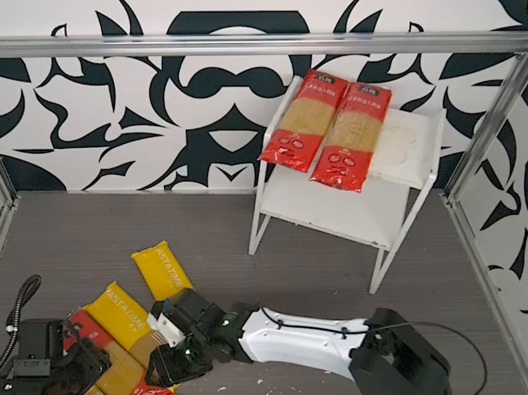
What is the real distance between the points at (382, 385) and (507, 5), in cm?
84.2
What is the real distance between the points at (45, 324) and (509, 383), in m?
0.888
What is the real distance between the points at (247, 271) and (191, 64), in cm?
47.8
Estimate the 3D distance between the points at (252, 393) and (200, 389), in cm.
9.9
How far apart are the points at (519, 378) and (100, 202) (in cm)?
103.3
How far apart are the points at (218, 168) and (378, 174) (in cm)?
50.7
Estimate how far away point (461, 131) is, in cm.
115.7
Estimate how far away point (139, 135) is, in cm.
115.9
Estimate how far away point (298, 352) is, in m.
0.602
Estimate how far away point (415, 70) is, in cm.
103.1
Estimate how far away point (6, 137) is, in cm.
115.6
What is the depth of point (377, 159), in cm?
82.8
